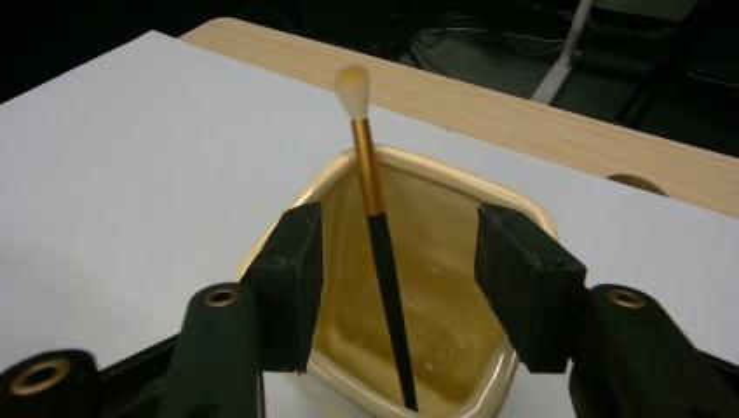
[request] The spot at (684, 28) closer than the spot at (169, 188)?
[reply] no
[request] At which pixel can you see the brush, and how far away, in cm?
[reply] (375, 187), 14cm
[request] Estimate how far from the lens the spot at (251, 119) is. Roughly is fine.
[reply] about 34cm
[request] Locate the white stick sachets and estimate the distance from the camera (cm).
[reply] I can't spot any white stick sachets.
